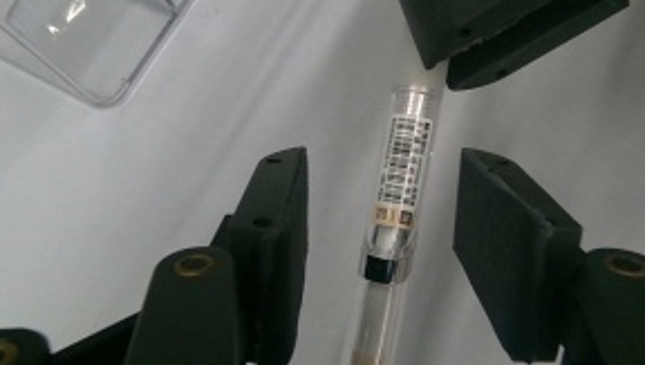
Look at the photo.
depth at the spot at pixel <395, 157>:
11 cm.
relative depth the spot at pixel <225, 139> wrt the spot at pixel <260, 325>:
9 cm.
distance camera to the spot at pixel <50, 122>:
17 cm.
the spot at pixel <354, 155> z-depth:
16 cm.
